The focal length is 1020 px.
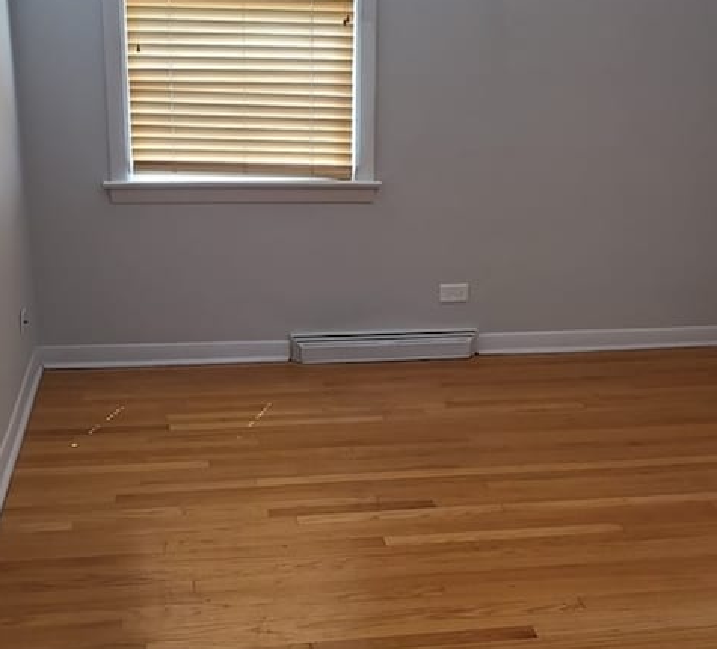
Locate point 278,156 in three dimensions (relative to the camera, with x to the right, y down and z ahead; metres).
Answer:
(-0.35, -0.73, 4.48)

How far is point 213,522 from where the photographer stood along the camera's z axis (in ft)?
10.2

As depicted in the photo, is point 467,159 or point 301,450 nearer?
point 301,450

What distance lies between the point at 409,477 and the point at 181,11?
219 cm

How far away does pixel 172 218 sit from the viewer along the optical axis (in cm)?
445

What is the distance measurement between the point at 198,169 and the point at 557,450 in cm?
196

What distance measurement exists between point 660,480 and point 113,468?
1850 millimetres

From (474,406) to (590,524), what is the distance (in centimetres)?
107

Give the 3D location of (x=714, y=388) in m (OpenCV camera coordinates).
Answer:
(1.53, 0.28, 4.34)

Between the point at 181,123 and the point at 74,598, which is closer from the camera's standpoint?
the point at 74,598

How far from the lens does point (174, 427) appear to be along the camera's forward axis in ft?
12.7

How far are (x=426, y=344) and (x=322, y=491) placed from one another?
4.85 feet

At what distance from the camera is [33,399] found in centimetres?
413

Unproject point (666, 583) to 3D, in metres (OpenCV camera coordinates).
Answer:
(0.85, 0.71, 2.78)

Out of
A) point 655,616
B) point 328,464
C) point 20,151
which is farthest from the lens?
point 20,151

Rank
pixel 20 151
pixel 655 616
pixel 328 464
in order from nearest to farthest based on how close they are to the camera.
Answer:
1. pixel 655 616
2. pixel 328 464
3. pixel 20 151

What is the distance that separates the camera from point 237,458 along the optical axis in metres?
3.59

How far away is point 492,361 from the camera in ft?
15.3

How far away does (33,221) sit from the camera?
4364 mm

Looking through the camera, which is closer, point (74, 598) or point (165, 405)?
point (74, 598)

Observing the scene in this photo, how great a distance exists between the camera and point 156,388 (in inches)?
169

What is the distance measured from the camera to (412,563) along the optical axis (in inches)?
113

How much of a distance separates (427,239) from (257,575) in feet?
7.23
